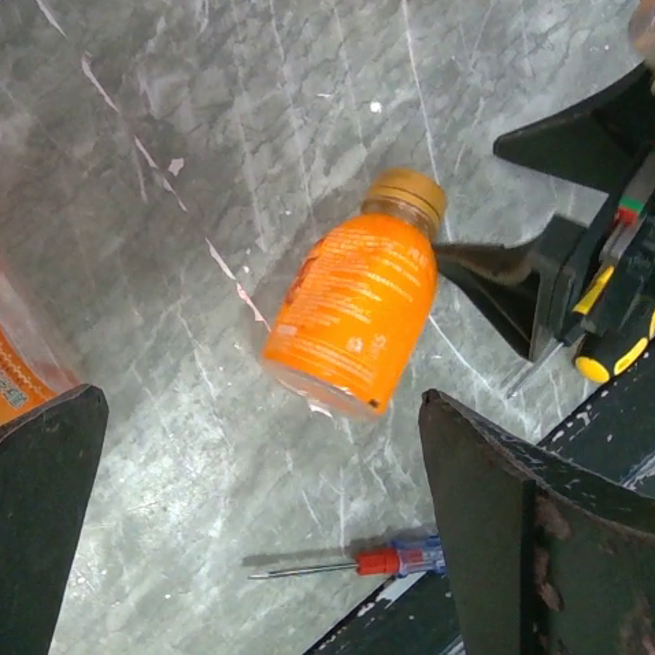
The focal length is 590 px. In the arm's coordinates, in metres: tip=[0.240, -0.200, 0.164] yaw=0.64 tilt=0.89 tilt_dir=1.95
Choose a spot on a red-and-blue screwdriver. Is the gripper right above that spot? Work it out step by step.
Red-and-blue screwdriver: pixel (409, 558)
Spot straight below the gripper: (180, 353)
Offset right in the image ≈ 0.125 m
Offset up in the image ≈ -0.115 m
Image right, in the arm's axes = (cos(yaw), sin(yaw)) = (cos(0.64), sin(0.64)) = (0.802, 0.597)
Image up, in the arm's axes = (-sin(yaw), cos(yaw)) = (-0.597, 0.802)
Move = offset right * image right + offset up * image up = 0.125 * (0.802, 0.597) + (-0.115) * (-0.597, 0.802) = (0.169, -0.018) m
Goal = tip + move = (0.240, -0.200) + (0.169, -0.018) = (0.409, -0.218) m
Distance to move = sqrt(0.169^2 + (-0.018)^2) = 0.170 m
Lined up (within 0.02 m)? 0.170 >= 0.02, so no
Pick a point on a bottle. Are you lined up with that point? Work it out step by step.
Bottle: pixel (361, 295)
Spot straight below the gripper: (180, 353)
Offset right in the image ≈ 0.070 m
Offset up in the image ≈ 0.029 m
Image right, in the arm's axes = (cos(yaw), sin(yaw)) = (cos(0.64), sin(0.64)) = (0.802, 0.597)
Image up, in the arm's axes = (-sin(yaw), cos(yaw)) = (-0.597, 0.802)
Move = offset right * image right + offset up * image up = 0.070 * (0.802, 0.597) + 0.029 * (-0.597, 0.802) = (0.039, 0.065) m
Goal = tip + move = (0.240, -0.200) + (0.039, 0.065) = (0.279, -0.135) m
Distance to move = sqrt(0.039^2 + 0.065^2) = 0.076 m
Lined up (within 0.02 m)? 0.076 >= 0.02, so no
